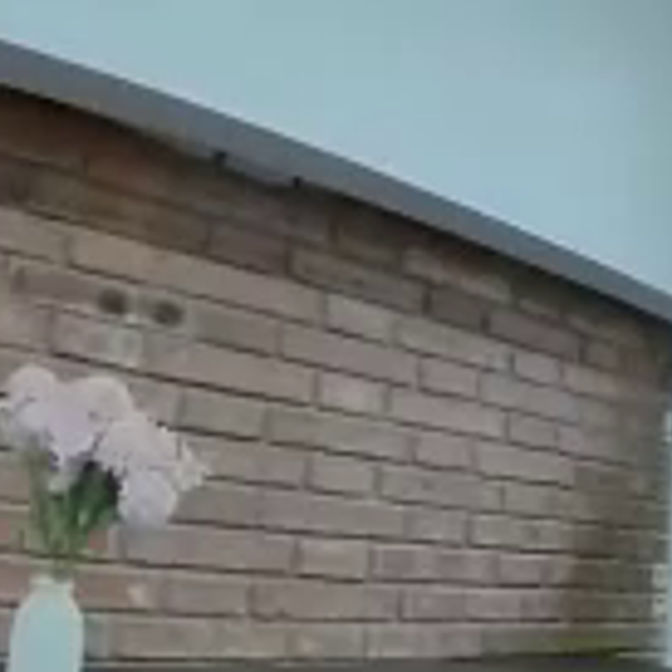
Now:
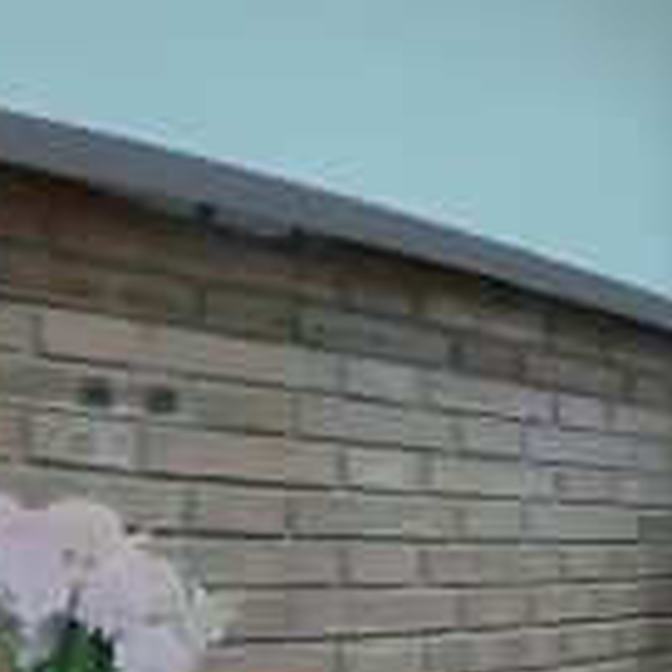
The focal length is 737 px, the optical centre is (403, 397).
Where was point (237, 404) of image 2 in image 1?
[232, 325]
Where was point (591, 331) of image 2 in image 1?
[553, 297]
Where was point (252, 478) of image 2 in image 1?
[238, 388]
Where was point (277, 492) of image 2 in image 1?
[258, 403]
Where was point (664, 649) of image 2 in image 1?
[587, 587]
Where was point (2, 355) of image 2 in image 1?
[37, 263]
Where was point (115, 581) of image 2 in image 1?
[128, 435]
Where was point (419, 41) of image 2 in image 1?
[423, 24]
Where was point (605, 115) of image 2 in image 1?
[589, 103]
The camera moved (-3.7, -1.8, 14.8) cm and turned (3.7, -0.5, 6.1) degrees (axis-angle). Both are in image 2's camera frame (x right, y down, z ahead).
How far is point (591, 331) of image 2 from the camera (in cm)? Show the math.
In image 1: (553, 297)
Lens distortion: small
With the camera's turn undone = (553, 297) rotated by (-3.7, 0.5, -6.1) degrees = (550, 329)
Parallax in x = 550 - 591 = -41 px
Pixels from centre = 550 - 403 = 147 px
Depth = (focal length * move right - pixels from centre * move ahead) / parallax = (737 * (-3.7) - 147 * 14.8) / (-41) = (-2726.9 - 2175.6) / (-41) = -4902.5 / (-41) = 119.6 cm
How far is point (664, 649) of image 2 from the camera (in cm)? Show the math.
In image 1: (587, 587)
Lens distortion: too large to triangulate
Depth by eye ≈ 113.9 cm
